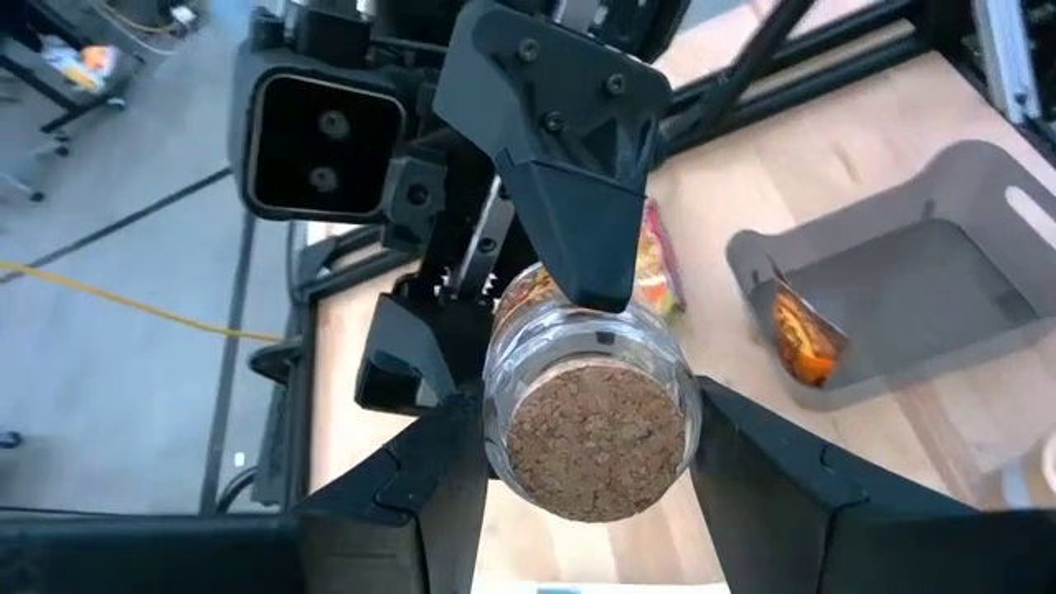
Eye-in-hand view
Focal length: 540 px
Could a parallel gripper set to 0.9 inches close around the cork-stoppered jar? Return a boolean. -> False
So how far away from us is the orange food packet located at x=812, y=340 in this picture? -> 13.1 inches.
